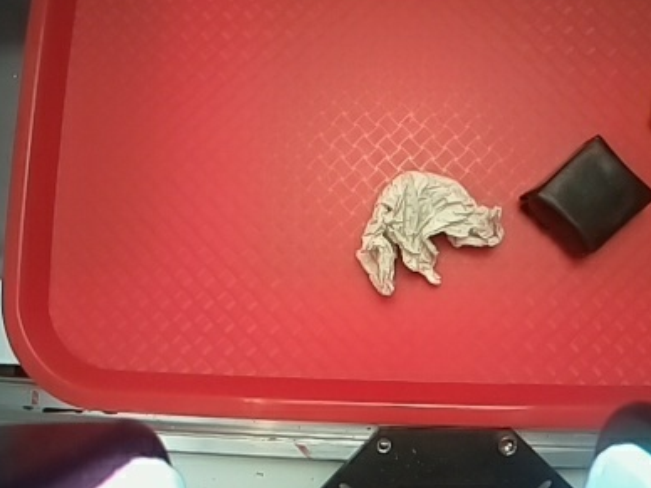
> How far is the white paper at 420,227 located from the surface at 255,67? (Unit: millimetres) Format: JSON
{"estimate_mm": 140}
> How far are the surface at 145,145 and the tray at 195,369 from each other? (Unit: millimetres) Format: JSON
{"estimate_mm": 138}
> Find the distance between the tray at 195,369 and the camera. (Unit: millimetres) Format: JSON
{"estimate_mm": 321}
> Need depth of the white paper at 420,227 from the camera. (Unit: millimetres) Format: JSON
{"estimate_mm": 309}
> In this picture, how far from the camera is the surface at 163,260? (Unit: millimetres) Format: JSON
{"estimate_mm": 331}
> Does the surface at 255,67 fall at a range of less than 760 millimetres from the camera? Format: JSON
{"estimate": true}
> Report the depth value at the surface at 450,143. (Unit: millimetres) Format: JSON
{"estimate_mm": 321}
